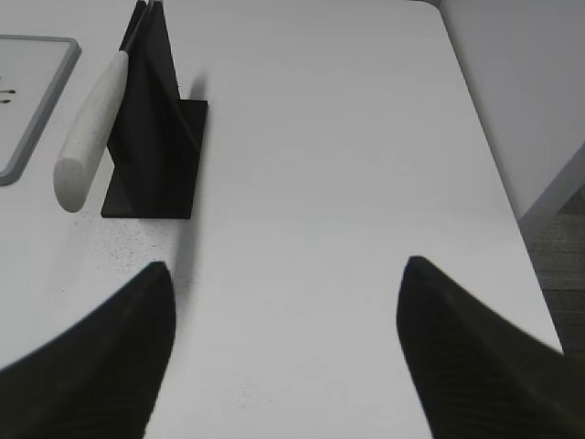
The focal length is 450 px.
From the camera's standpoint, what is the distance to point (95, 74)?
520 mm

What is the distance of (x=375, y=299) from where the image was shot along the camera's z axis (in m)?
0.37

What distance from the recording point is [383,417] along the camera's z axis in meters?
0.32

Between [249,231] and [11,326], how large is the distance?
0.20 meters

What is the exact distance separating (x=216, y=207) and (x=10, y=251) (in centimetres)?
17.4

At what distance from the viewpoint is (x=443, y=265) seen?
0.39 meters

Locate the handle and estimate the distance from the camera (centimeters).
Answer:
(90,133), 26.9 centimeters

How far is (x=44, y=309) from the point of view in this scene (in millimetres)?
352

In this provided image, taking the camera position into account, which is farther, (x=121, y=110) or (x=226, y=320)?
(x=226, y=320)

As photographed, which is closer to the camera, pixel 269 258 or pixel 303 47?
pixel 269 258

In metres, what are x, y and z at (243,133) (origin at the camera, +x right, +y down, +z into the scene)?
(-0.054, -0.072, 0.475)

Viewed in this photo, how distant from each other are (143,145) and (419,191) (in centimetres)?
25.9

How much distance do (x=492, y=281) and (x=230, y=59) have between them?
14.99 inches

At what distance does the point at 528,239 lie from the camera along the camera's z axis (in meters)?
0.43

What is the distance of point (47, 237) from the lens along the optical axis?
15.36 inches

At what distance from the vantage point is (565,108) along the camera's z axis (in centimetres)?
36.8

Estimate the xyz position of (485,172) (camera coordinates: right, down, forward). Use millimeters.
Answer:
(195, -30, 459)

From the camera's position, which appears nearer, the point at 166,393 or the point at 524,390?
the point at 524,390
